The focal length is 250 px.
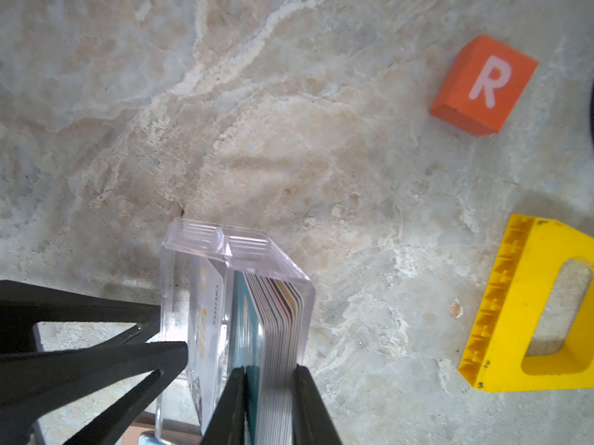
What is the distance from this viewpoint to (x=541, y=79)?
5.71 inches

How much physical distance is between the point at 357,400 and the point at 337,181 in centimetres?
13.9

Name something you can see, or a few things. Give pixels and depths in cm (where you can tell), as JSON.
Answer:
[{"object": "clear acrylic stand", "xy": [192, 233]}, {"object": "credit cards", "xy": [277, 339], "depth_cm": 8.0}]

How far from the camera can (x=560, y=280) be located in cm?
16.1

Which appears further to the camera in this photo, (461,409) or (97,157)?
(461,409)

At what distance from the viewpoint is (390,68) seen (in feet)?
0.465

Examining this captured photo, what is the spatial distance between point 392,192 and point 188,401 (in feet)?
0.629

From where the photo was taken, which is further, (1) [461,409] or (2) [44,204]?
(1) [461,409]

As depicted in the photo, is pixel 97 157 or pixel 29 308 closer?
pixel 29 308

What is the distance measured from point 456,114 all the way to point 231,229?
0.429ft

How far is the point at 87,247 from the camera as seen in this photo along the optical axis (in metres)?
0.150

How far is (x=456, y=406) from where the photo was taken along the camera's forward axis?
172mm

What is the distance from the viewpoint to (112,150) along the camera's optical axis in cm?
14.2

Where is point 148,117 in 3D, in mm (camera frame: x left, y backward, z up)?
(87, -140, 57)

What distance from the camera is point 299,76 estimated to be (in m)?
0.141

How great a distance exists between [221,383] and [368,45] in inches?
6.88

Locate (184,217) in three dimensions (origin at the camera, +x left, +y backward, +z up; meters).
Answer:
(0.071, -0.149, 0.003)

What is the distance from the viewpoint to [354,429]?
0.569ft
